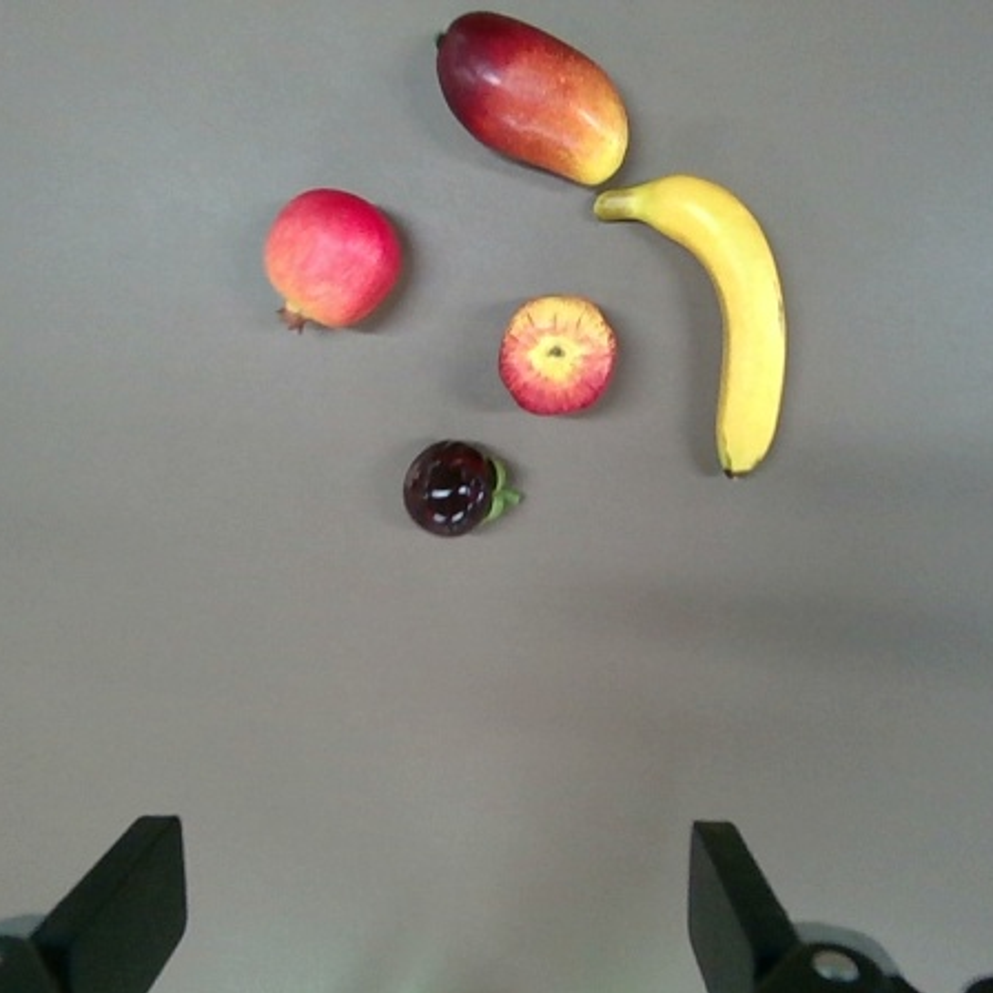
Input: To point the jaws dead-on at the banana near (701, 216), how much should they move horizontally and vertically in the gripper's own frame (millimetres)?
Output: The alignment correction needed for the banana near (701, 216) in the end effector's frame is 131mm to the right and 220mm up.
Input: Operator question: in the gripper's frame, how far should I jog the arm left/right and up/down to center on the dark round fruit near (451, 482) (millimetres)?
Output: To center the dark round fruit near (451, 482) on the tool axis, the gripper moves 15mm to the left and 66mm up.
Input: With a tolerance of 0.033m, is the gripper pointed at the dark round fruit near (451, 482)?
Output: No
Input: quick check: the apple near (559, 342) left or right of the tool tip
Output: The apple near (559, 342) is positioned to the gripper's right.
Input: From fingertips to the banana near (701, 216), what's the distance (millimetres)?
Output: From the end effector fingertips to the banana near (701, 216) it is 433mm.
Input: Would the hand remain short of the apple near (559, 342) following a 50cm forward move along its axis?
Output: No
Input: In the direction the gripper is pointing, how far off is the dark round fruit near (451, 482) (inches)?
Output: Measured along the approach axis, the fingertips are short of the dark round fruit near (451, 482) by 14.7in.
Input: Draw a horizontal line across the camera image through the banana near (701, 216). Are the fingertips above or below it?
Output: The fingertips appear below the banana near (701, 216) in the camera image.
